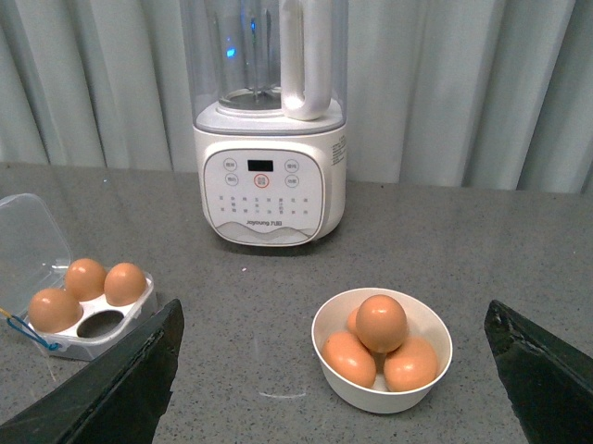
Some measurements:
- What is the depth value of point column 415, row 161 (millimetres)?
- Its depth is about 717 millimetres.
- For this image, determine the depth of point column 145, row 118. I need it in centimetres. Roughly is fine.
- Approximately 72 centimetres.
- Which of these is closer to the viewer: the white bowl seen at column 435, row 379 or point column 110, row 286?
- the white bowl seen at column 435, row 379
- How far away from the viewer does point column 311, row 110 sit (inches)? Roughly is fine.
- It's about 17 inches away.
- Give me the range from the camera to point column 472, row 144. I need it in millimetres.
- About 693 millimetres.
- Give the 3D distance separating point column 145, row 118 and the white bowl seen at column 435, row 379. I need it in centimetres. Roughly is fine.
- Close to 68 centimetres.
